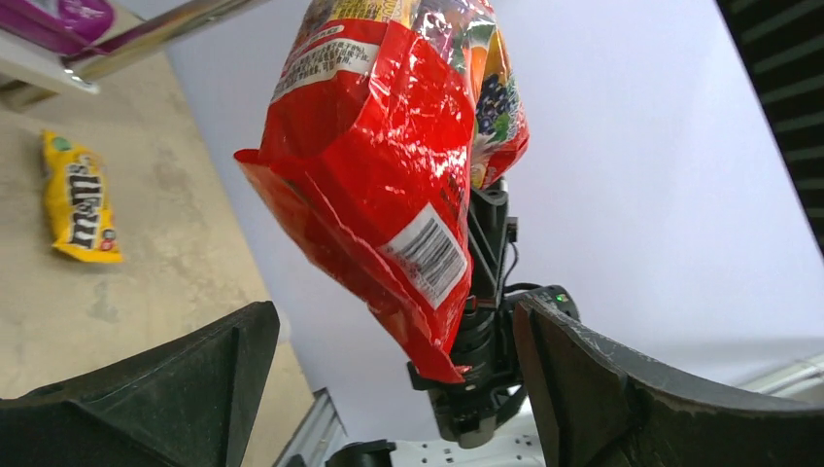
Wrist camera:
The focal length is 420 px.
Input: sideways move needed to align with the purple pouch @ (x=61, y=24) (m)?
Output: 0.267 m left
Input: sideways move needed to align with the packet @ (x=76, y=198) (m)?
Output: 0.299 m left
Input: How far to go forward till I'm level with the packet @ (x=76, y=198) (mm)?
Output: around 194 mm
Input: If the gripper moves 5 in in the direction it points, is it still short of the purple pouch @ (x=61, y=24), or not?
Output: yes
